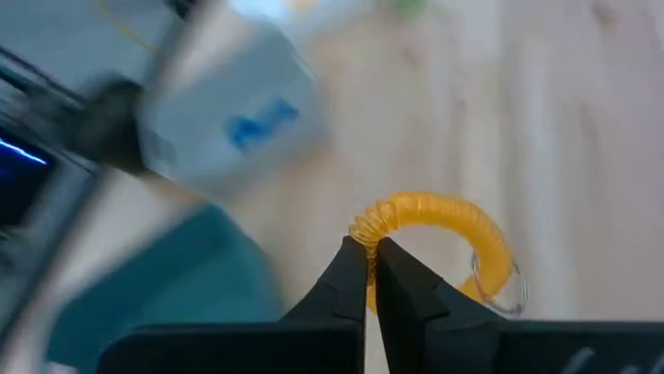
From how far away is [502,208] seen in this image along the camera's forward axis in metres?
0.306

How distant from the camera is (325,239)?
0.346 m

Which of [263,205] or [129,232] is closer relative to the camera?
[263,205]

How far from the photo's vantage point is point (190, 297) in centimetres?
35.7

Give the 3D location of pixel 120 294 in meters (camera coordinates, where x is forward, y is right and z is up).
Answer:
(0.334, -0.214, -0.104)

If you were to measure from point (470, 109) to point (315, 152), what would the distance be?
0.181 meters

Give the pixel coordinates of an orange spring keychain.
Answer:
[436,222]

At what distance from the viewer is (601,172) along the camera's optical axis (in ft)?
0.969

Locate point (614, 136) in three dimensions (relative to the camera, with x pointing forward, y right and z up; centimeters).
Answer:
(30.7, 25.9, 4.9)

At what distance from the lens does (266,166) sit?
1.291 feet

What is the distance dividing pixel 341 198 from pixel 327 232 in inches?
1.57

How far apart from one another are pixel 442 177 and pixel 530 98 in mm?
130

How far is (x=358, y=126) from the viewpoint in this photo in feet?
1.330

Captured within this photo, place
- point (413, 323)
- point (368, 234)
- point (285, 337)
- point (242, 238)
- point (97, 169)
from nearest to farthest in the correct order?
1. point (285, 337)
2. point (413, 323)
3. point (368, 234)
4. point (242, 238)
5. point (97, 169)

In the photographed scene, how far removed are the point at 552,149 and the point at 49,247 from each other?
621 mm

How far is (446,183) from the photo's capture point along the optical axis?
1.100 ft

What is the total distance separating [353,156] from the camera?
0.385 m

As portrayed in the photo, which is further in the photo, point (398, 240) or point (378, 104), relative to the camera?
point (378, 104)
